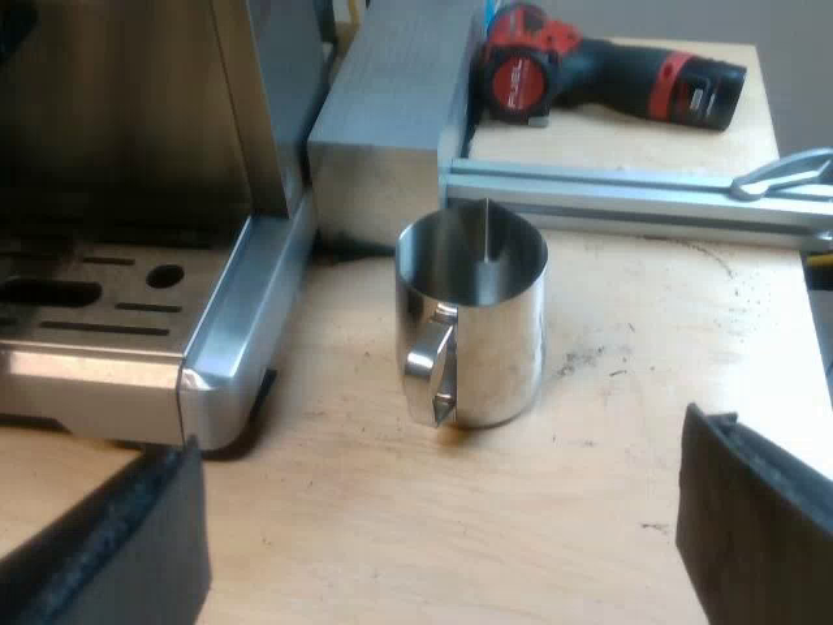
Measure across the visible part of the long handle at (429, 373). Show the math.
Real span ≈ 5.0 cm
Endpoints: (429, 320), (429, 425)
Apparent span = 425 - 320 = 105 px
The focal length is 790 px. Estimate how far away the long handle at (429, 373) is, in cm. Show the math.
Depth = focal length * real span / apparent span = 790 * 5.0 / 105 = 37.6 cm
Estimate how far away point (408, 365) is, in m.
0.337
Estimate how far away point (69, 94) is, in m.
0.418
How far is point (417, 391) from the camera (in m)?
0.346
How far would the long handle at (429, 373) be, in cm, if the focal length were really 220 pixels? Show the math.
Depth = focal length * real span / apparent span = 220 * 5.0 / 105 = 10.5 cm
